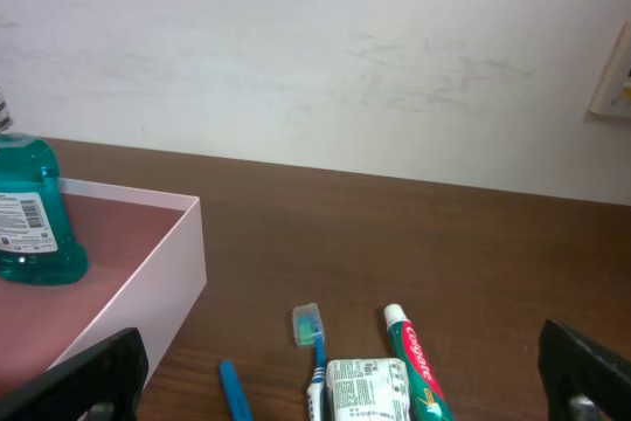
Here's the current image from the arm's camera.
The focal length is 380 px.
Name the side of the blue mouthwash bottle at (7, 164) where the red-and-green toothpaste tube at (428, 399) is, left or right. Answer: right
From the camera's view, does putting your hand on the right side of the red-and-green toothpaste tube at (428, 399) and pushing move the red-and-green toothpaste tube at (428, 399) toward the blue mouthwash bottle at (7, 164)? Answer: yes
